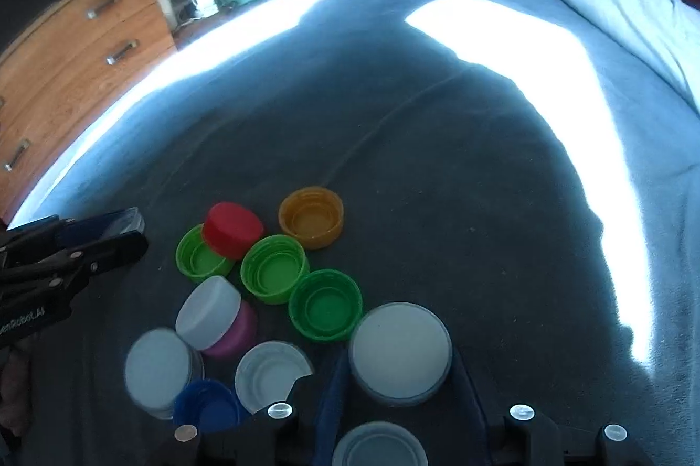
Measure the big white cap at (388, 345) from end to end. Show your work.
Actual span: about 3.7 cm
Endpoints: (357, 325), (443, 382)
Span in pixels = sqrt((443 - 357)^2 + (382 - 325)^2) = 103 px
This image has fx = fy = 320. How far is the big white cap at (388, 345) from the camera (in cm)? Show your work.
Distance from the camera = focal length * actual span / span in pixels = 320 * 3.7 / 103 = 11.5 cm
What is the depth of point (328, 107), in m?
0.20
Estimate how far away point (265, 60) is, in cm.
25.8
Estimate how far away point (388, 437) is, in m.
0.10
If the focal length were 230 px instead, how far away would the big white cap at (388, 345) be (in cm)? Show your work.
Distance from the camera = focal length * actual span / span in pixels = 230 * 3.7 / 103 = 8.3 cm
